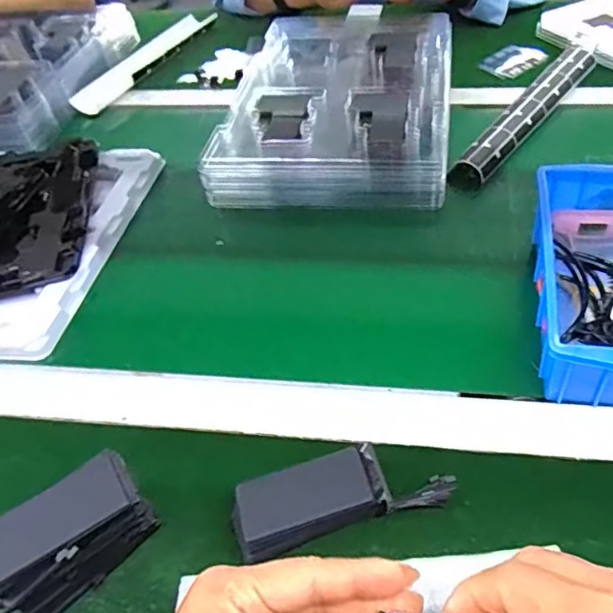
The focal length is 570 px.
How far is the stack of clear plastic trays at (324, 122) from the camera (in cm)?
66.9
